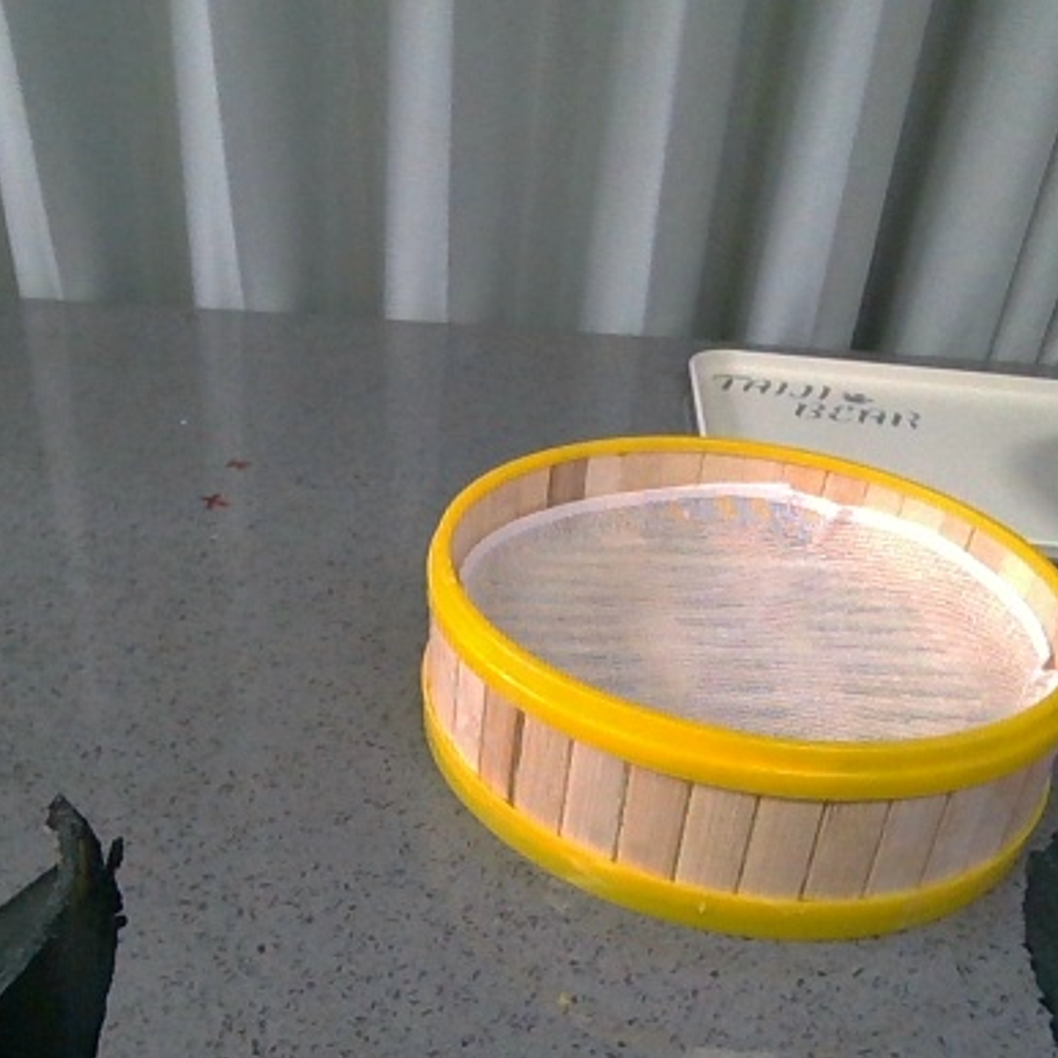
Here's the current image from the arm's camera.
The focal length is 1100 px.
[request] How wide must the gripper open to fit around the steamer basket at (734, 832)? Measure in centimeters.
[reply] My estimate is 18.7 centimeters.
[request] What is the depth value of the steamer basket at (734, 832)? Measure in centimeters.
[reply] Maybe 29.3 centimeters.
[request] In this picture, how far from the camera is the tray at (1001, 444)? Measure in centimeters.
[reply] 67.1 centimeters, roughly.
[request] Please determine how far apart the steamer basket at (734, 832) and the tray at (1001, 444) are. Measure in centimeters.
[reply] Approximately 49.4 centimeters.
